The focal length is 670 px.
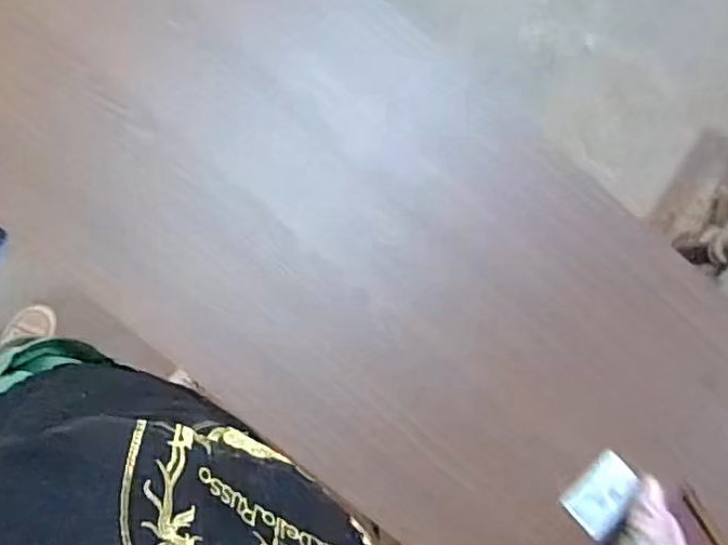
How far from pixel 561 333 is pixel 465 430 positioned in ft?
0.363

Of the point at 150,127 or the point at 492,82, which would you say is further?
the point at 492,82

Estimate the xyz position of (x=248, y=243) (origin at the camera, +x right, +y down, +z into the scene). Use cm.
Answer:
(-9.1, -2.0, 50.7)

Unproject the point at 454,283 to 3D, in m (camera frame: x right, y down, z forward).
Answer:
(0.068, 0.012, 0.554)

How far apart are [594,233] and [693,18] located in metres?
1.069

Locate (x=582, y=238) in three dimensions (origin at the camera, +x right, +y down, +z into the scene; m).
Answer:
(0.170, -0.023, 0.579)

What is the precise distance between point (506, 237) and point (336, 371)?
0.579 feet

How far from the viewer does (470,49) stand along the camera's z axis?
57.08 inches

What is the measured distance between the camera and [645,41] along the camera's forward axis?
4.883ft

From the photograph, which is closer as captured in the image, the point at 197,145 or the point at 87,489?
the point at 87,489

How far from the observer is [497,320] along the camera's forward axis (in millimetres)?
562

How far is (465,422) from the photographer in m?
0.549

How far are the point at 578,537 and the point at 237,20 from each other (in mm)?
472

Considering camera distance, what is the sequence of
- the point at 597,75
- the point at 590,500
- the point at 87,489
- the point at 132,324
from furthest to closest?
1. the point at 597,75
2. the point at 590,500
3. the point at 132,324
4. the point at 87,489

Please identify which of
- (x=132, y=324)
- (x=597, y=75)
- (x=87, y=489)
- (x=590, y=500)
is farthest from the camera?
(x=597, y=75)

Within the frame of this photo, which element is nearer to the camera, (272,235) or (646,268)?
(272,235)

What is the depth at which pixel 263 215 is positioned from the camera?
509 mm

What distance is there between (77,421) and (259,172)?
27.5cm

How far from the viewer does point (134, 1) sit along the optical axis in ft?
1.591

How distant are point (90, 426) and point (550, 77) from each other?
52.02 inches

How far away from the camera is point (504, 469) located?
0.546m

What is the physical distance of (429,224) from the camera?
55.2cm

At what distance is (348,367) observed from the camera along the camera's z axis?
0.524m
